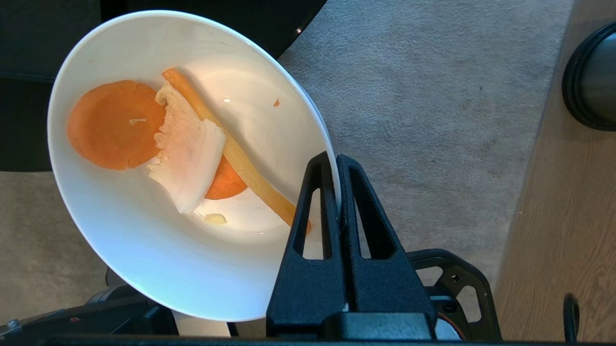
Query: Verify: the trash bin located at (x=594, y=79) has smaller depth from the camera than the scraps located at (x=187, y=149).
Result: No.
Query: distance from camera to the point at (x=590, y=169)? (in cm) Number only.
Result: 71.8
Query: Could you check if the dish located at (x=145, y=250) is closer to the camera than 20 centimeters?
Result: Yes.
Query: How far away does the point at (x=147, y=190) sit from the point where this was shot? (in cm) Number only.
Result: 15.6
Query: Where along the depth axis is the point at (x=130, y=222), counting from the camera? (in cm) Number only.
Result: 14.8
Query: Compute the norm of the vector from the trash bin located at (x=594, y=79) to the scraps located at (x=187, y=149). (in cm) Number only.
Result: 82.7
